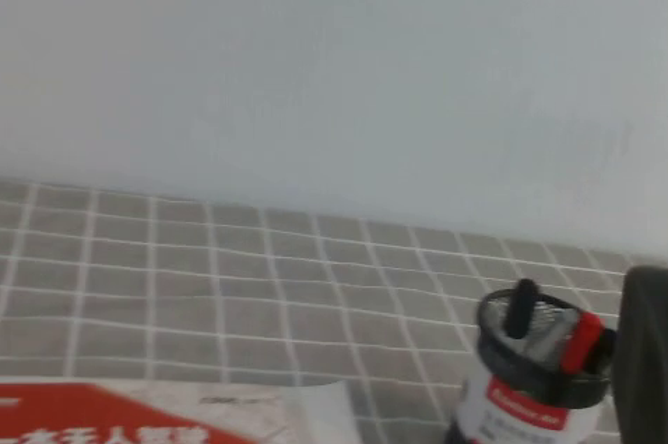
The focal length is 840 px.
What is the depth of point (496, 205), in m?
0.85
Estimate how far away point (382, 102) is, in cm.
77.1
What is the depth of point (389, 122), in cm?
78.2
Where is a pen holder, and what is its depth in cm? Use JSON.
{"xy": [530, 390], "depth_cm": 48.2}
